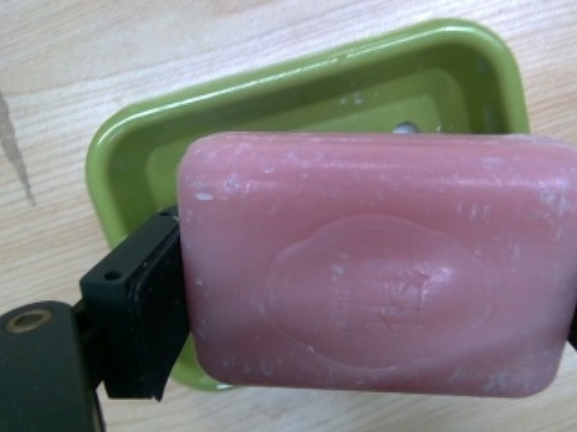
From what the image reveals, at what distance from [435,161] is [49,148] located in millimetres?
150

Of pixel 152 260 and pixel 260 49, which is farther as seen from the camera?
pixel 260 49

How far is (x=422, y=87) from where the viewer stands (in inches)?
5.09

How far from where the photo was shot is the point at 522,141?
2.49 inches

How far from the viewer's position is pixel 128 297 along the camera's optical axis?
66 millimetres

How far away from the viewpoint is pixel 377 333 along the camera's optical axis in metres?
0.072

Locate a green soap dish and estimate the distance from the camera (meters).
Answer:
(305,99), 0.123 meters

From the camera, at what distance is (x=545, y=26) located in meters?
0.133

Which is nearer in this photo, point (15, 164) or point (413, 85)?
point (413, 85)

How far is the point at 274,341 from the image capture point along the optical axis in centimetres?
7.6

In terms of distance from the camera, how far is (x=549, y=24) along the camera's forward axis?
0.434 ft

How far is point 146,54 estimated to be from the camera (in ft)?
0.484

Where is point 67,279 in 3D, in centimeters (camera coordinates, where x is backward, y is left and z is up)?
(-16.5, 8.8, -2.6)

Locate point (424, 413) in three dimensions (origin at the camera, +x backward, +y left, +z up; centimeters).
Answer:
(-16.4, -5.9, -8.6)

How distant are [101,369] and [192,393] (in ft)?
0.364

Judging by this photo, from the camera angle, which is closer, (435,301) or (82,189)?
(435,301)

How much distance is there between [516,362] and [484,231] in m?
0.029

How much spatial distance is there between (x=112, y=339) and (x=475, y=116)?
115 mm
